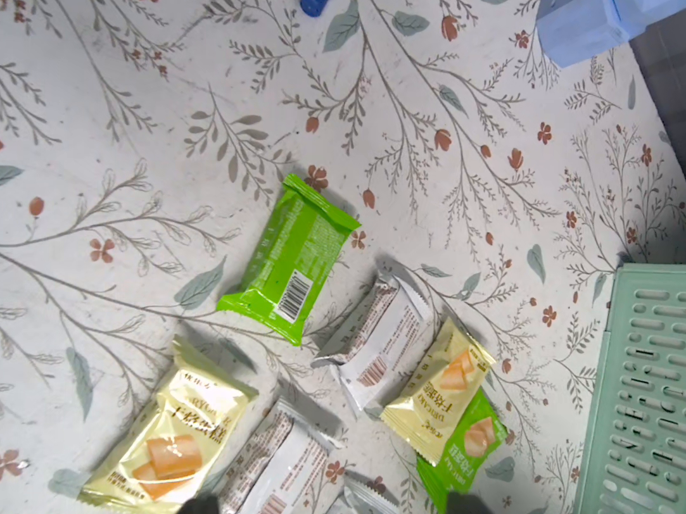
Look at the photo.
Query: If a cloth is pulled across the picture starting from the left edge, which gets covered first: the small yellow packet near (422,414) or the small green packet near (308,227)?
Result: the small green packet
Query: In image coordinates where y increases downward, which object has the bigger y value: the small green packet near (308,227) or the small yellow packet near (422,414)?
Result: the small yellow packet
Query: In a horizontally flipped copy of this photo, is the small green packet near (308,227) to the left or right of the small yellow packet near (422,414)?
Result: right
